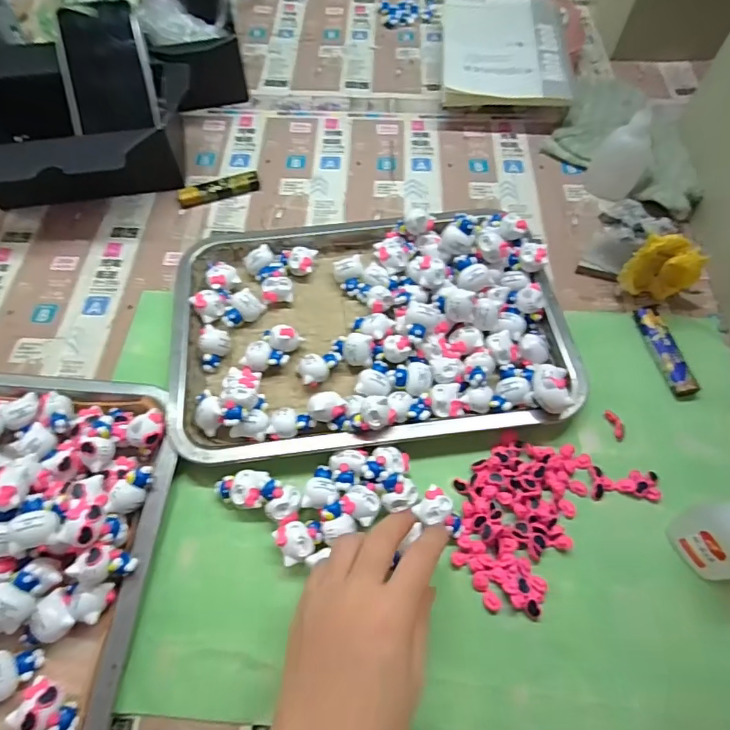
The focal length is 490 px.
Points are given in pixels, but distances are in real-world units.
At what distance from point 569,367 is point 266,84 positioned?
48.0 cm

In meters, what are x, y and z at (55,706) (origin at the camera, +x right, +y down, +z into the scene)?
(-0.173, 0.190, 0.273)

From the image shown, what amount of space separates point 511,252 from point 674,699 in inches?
12.79

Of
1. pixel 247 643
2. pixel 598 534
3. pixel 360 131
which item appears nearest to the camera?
pixel 247 643

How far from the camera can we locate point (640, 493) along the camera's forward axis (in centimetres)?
34.2

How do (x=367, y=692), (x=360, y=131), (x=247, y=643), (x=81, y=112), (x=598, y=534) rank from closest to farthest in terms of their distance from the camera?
1. (x=367, y=692)
2. (x=247, y=643)
3. (x=598, y=534)
4. (x=81, y=112)
5. (x=360, y=131)

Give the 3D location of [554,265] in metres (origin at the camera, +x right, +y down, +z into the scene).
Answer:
(0.174, -0.091, 0.448)

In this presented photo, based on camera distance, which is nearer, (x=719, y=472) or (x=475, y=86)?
(x=719, y=472)

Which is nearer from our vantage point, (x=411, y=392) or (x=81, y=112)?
(x=411, y=392)

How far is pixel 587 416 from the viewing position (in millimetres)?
376

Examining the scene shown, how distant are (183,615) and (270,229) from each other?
332mm

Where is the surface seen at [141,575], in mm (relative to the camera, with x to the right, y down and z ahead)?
(-140, 133, 307)

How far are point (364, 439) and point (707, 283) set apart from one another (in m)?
0.352

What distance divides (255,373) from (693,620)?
1.103 feet

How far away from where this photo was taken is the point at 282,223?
47.6cm

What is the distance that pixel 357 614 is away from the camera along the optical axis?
0.235 metres

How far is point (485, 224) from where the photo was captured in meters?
0.425

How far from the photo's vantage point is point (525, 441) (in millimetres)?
364

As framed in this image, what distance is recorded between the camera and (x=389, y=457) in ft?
1.111

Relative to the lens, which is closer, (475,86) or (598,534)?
(598,534)

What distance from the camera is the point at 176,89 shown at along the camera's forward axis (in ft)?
1.490

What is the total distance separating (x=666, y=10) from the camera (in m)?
0.620

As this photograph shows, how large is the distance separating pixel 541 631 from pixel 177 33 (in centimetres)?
66.1
